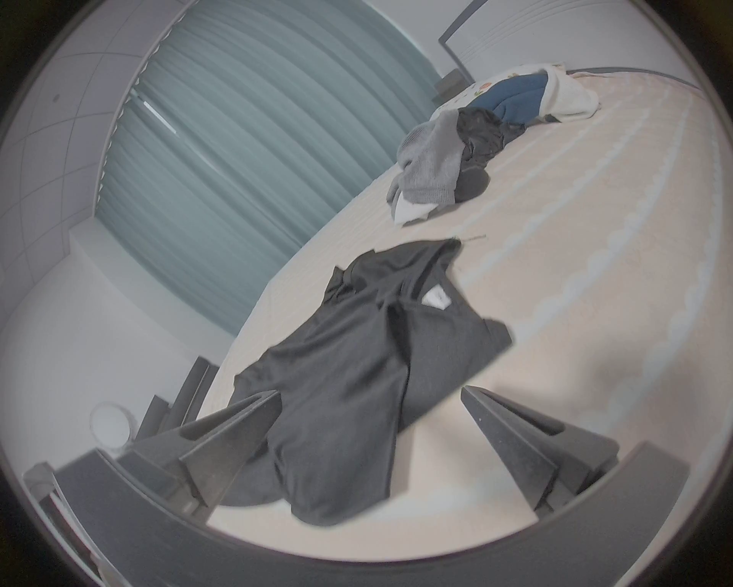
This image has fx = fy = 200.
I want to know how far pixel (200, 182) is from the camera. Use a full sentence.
The picture puts pixel (200, 182) at a depth of 1186 millimetres.
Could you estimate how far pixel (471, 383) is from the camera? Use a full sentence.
From the lens, pixel (471, 383) is about 116 millimetres away.
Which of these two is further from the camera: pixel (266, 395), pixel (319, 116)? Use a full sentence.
Of pixel (266, 395) and pixel (319, 116), the camera is farther from pixel (319, 116).
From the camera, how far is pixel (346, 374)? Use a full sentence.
Pixel (346, 374) lies at roughly 188 millimetres from the camera.
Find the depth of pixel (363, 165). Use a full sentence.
The camera sees pixel (363, 165) at a depth of 1260 millimetres.
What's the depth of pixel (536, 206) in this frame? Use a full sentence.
From the lens, pixel (536, 206) is about 154 millimetres away.
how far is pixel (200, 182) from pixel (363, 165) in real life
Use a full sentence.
The 3D distance between pixel (363, 165) and pixel (200, 182) comes to 1343 millimetres.
